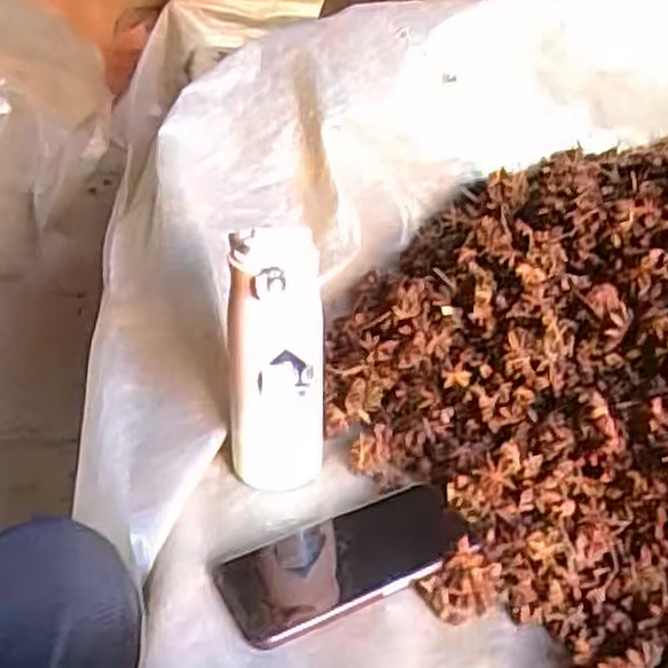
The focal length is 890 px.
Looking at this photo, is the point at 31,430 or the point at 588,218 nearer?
the point at 588,218

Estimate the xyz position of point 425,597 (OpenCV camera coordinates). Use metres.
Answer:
(0.059, 0.168, 0.573)

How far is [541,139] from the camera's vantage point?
0.951m

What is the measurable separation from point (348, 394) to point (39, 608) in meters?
0.346

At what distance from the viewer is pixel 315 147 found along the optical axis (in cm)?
89.8

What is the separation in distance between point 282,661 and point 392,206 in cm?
52.2

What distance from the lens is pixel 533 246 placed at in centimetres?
75.6

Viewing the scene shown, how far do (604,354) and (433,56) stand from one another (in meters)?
0.408

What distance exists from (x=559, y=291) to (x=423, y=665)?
1.060ft

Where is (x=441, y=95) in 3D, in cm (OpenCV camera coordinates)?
(11.3, -25.1, 91.8)

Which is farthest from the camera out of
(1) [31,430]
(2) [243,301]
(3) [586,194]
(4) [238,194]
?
(1) [31,430]

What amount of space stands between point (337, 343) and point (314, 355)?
18.7cm

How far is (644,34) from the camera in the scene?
92.5 cm

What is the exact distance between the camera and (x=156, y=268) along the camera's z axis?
2.697 feet

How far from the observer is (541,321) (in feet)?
2.263

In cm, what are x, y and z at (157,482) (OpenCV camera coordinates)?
(-12.5, 10.5, 64.1)

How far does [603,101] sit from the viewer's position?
3.101ft

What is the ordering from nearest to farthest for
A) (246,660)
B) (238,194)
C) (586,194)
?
(246,660), (586,194), (238,194)

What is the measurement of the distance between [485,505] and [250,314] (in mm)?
215

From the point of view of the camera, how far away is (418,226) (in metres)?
0.943

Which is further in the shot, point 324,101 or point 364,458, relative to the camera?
point 324,101

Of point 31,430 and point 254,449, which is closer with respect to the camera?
point 254,449

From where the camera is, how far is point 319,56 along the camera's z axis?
35.36 inches
